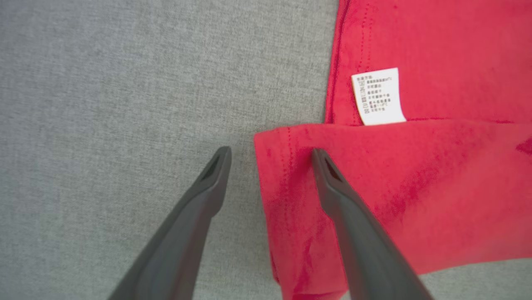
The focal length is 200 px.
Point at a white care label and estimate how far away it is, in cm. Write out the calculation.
Position in the image: (378, 95)
Opposite edges: (374, 71), (382, 123)
Apparent span = √((382 − 374)² + (123 − 71)²) = 53 px
True span ≈ 3.0 cm
Depth = focal length × true span / apparent span = 200 × 3.0 / 53 = 11.3 cm
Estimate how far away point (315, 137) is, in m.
0.109
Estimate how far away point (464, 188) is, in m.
0.110
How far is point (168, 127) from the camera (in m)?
0.114
